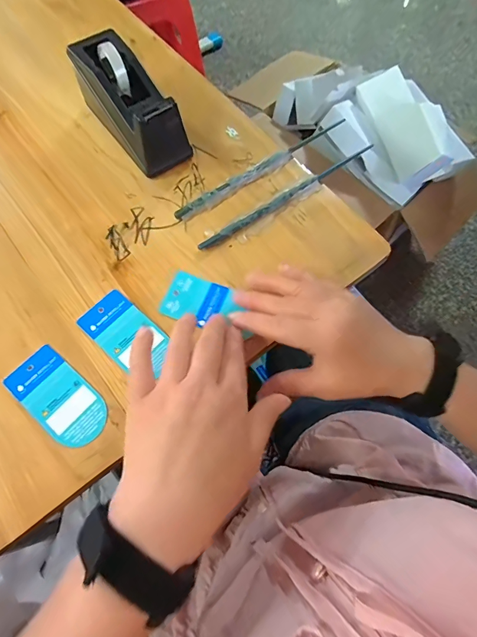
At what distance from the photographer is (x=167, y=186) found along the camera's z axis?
0.394m

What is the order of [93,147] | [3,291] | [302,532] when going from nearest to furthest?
[302,532] < [3,291] < [93,147]

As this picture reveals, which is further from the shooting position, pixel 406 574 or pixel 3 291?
pixel 3 291

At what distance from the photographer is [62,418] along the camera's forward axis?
0.980ft

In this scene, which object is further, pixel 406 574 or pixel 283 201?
pixel 283 201

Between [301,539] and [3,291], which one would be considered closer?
[301,539]

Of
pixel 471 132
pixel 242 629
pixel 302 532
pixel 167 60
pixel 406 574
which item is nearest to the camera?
pixel 406 574

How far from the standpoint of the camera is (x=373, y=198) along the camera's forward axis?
892 mm

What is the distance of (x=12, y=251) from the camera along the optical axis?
363 mm

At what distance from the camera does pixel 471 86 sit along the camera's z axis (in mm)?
1649

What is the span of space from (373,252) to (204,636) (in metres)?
0.370

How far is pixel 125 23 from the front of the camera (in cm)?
50.9

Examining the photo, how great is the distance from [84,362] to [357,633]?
26.8cm

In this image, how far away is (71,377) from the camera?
1.022ft

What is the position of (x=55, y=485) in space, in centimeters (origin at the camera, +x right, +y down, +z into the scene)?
(-14.1, 12.9, 28.0)

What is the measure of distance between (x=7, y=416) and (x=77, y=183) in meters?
0.247

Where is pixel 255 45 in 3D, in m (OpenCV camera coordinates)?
(0.075, -1.219, 1.621)

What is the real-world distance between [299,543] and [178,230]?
296 mm

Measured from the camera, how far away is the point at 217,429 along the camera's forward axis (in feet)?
0.778

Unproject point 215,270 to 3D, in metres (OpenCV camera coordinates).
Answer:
(-0.022, -0.047, 0.352)

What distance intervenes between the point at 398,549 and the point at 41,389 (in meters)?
0.296

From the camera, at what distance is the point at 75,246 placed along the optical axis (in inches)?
14.37

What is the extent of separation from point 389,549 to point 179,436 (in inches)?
6.37
